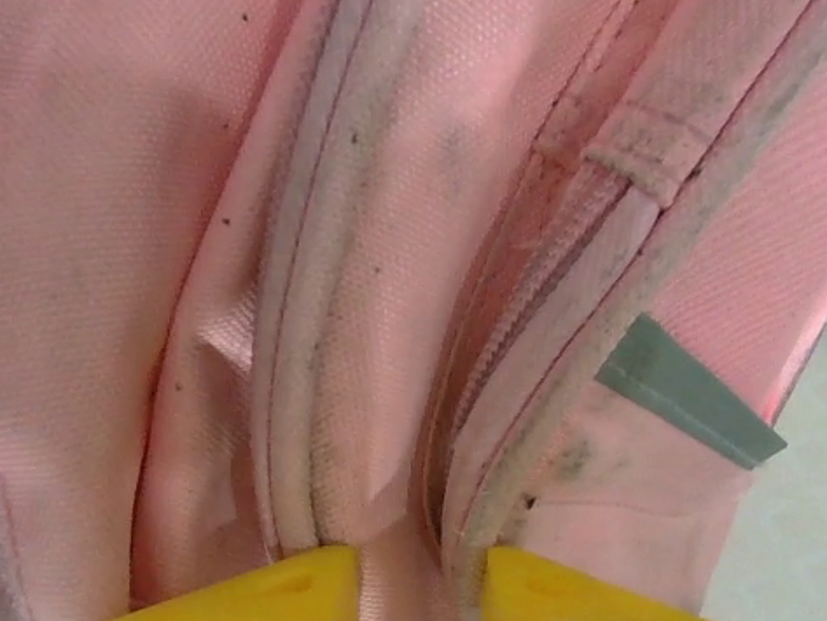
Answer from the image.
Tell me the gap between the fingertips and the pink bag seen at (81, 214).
around 6.3cm
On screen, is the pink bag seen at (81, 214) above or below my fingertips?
above
